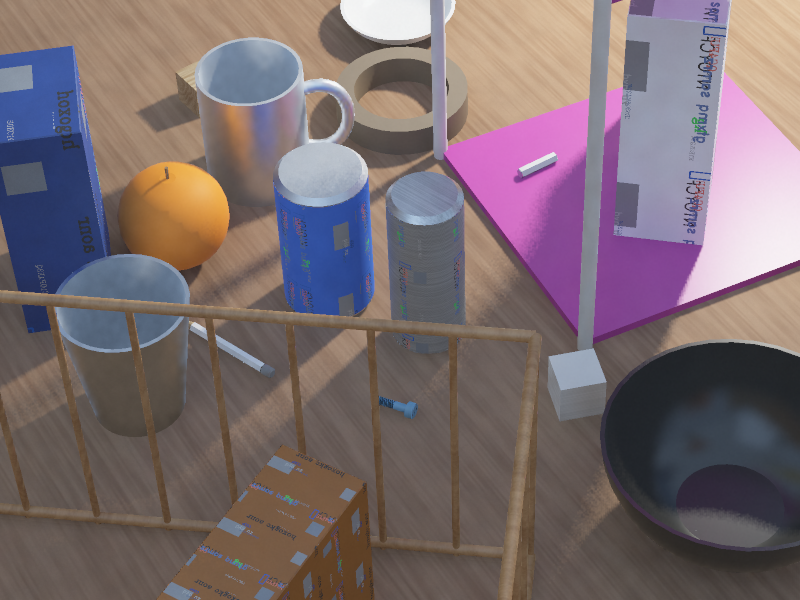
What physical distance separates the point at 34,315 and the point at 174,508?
20.0 cm

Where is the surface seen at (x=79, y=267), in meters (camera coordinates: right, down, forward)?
(-0.227, -0.023, 1.405)

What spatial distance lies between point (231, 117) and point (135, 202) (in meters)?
0.097

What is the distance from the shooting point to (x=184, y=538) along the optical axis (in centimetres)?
130.8

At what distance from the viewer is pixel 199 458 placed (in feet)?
4.448

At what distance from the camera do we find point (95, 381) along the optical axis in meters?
1.324

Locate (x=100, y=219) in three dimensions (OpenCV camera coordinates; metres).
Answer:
(-0.213, -0.057, 1.413)

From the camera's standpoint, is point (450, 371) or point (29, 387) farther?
point (29, 387)

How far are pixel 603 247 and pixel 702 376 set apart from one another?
7.02 inches

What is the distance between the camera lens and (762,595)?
1.262 meters

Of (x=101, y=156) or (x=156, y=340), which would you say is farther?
(x=101, y=156)

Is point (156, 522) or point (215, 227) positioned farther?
point (215, 227)

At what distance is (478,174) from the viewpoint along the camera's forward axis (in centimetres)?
153.9

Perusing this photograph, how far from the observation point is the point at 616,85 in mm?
1619

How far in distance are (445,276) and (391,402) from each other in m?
0.096

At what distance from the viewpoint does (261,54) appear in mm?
1522

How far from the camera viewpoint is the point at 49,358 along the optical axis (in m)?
1.426
